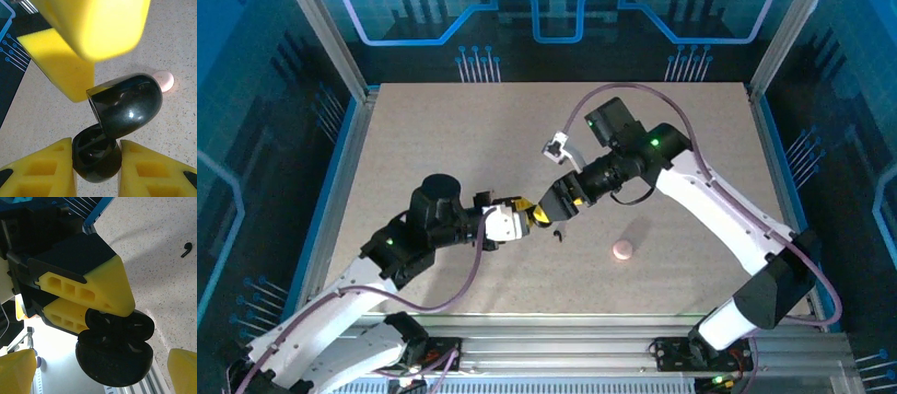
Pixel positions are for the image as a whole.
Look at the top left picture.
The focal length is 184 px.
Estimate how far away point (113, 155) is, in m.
0.07
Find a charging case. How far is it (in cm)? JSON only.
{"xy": [127, 105], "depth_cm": 6.6}
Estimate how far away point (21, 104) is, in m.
0.65
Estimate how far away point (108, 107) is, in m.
0.07
